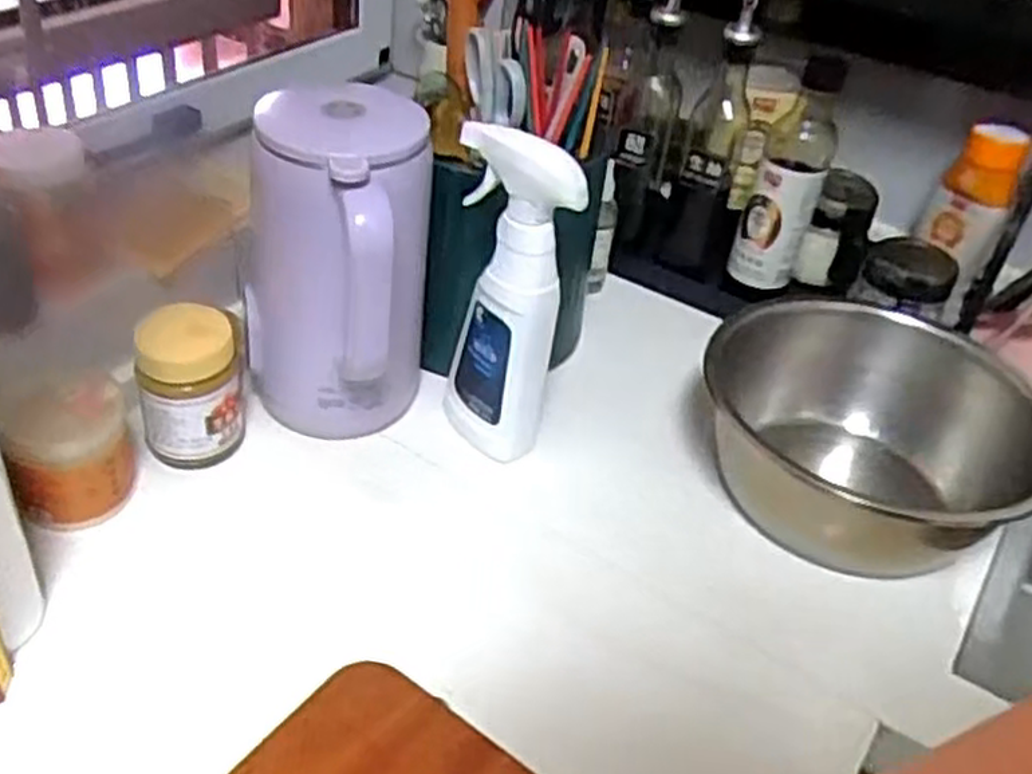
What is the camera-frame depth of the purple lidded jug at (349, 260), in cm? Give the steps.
Edges: (347, 82), (331, 438)
True size parallel to the image plane: about 27.2 cm
Size in pixels = sqrt((347 - 331)^2 + (438 - 82)^2) = 356 px
Focal length: about 950 px
Depth = focal length * true size / size in pixels = 950 * 27.2 / 356 = 72.6 cm
